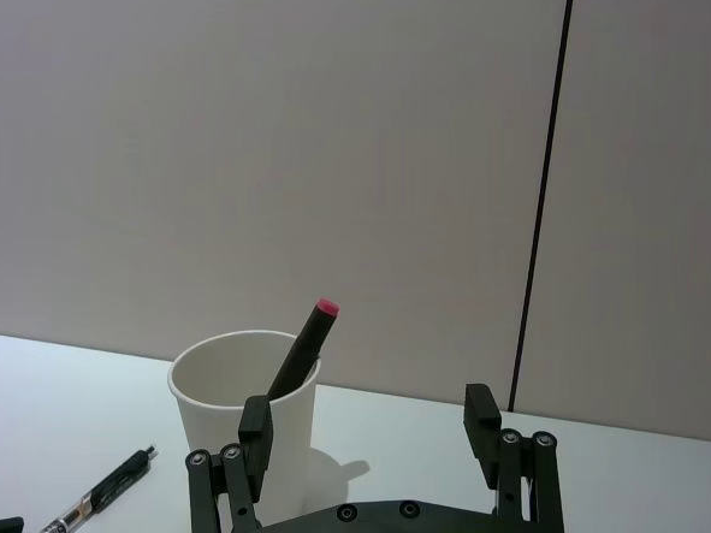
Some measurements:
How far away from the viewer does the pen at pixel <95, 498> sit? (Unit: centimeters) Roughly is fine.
31 centimeters
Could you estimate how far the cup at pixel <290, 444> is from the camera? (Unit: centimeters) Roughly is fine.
26 centimeters
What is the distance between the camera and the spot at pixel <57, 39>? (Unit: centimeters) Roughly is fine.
40 centimeters
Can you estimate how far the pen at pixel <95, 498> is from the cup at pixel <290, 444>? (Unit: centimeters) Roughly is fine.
15 centimeters
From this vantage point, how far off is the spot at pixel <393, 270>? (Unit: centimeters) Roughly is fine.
40 centimeters
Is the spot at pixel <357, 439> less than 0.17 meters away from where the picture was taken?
no
